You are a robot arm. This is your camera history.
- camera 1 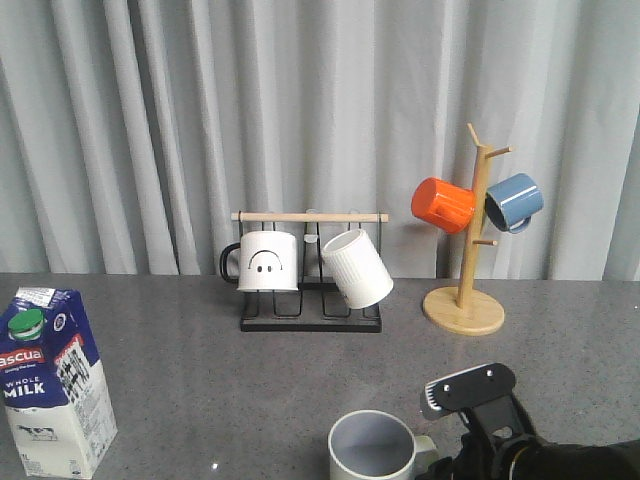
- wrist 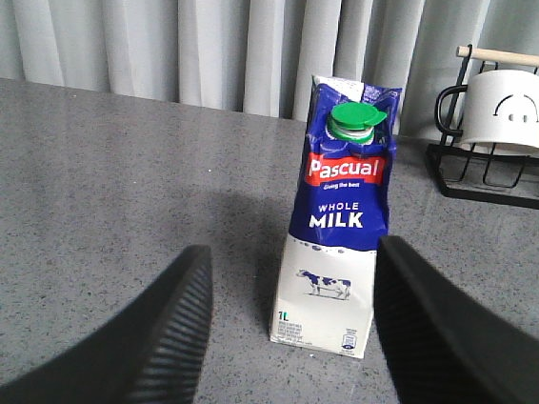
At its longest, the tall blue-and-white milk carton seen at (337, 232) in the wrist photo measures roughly 20.5 cm.
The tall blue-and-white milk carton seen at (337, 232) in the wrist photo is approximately 6.4 cm in width.
